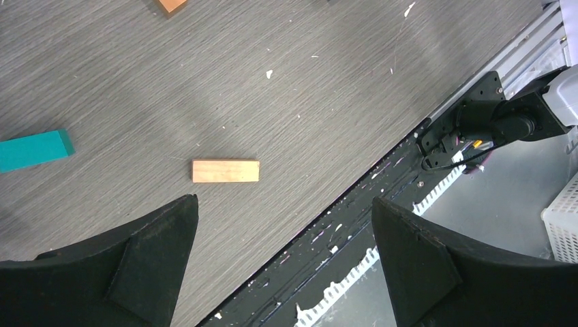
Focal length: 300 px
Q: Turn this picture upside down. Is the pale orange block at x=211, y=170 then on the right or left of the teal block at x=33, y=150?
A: left
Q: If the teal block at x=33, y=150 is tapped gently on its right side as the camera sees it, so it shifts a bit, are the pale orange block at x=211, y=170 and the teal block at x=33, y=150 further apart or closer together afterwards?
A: further apart
